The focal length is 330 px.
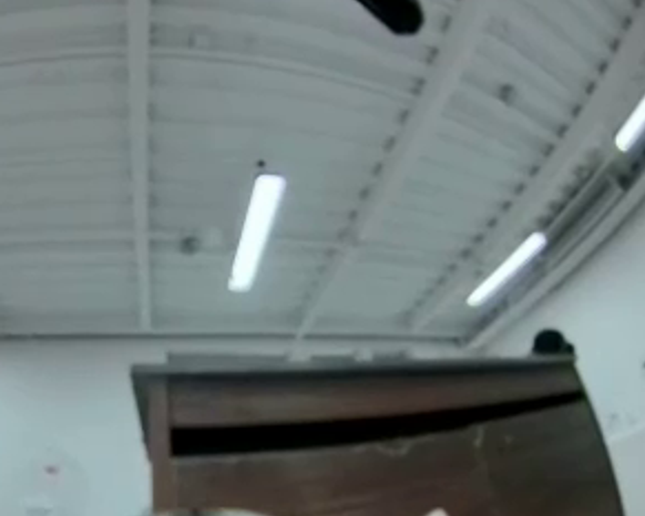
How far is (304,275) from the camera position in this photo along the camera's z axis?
145.00 inches

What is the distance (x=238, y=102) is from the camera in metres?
2.168

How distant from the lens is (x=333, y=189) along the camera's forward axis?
2957 mm

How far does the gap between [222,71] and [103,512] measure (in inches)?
143.21

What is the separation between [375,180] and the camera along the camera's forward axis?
2998 millimetres

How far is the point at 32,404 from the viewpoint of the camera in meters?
2.195

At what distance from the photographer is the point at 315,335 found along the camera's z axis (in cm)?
441.9

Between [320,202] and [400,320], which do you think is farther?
[400,320]

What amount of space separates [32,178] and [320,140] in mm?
2144

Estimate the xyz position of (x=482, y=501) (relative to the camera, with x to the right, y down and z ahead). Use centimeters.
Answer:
(21.4, 26.5, 34.1)

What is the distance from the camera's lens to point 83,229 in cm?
232.7

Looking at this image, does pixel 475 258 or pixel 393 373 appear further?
pixel 475 258

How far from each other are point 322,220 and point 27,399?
11.352 feet

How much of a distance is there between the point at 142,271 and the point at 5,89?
1.761 meters

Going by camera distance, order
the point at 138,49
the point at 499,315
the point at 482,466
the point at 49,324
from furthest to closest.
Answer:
the point at 499,315
the point at 49,324
the point at 138,49
the point at 482,466

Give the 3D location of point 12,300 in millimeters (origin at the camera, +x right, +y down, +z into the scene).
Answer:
(-3166, 254, 2462)

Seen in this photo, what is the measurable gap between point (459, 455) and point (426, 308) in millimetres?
4488

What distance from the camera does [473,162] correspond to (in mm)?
3188

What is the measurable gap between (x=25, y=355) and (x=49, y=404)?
0.696 m

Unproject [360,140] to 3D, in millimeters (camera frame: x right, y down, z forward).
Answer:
(306, -885, 2691)

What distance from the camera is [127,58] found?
170.2 cm

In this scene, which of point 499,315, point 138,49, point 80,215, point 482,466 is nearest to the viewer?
point 482,466

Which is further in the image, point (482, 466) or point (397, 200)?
point (397, 200)
